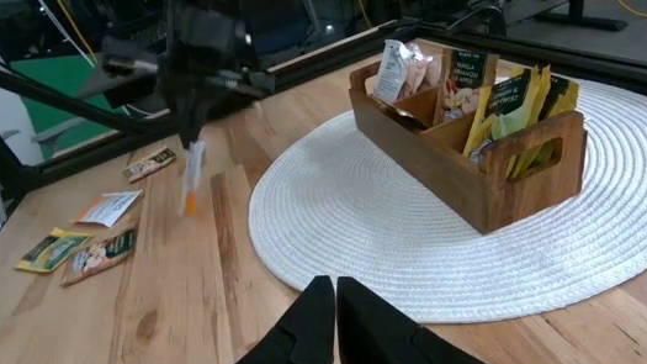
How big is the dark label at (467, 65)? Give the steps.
Physical span: about 2.8 cm
Opposite edges: (465, 86), (469, 52)
Span in pixels = sqrt((469 - 465)^2 + (86 - 52)^2) = 34 px
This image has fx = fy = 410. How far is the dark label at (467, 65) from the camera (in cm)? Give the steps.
Depth = focal length * physical span / span in pixels = 410 * 2.8 / 34 = 33.8 cm
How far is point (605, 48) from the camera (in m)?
2.156
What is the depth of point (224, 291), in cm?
31.7
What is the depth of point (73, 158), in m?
0.682
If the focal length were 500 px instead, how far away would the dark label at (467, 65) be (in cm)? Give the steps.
Depth = focal length * physical span / span in pixels = 500 * 2.8 / 34 = 41.2 cm
